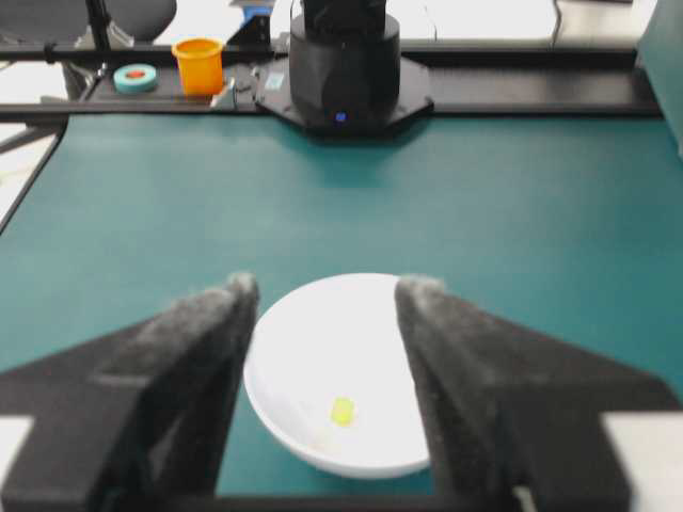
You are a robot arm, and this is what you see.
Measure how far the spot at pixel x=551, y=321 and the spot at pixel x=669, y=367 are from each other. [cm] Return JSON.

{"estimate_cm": 8.8}

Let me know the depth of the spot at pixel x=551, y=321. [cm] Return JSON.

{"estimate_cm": 53.8}

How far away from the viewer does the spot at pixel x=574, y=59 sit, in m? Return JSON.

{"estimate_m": 0.889}

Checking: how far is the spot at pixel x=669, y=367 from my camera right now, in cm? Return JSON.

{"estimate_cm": 50.1}

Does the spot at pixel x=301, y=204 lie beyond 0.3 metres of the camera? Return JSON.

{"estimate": true}

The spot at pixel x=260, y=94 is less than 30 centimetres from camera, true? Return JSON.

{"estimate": false}

